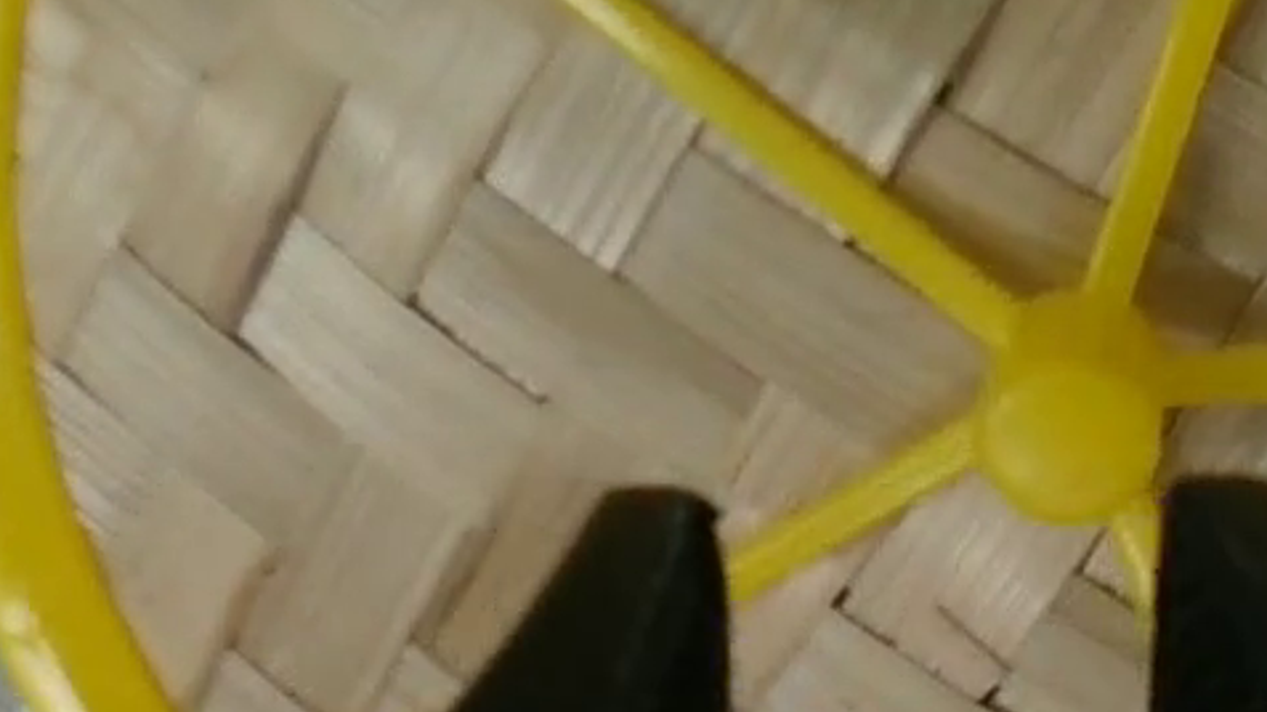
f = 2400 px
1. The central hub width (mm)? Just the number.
14
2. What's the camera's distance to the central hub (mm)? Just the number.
191
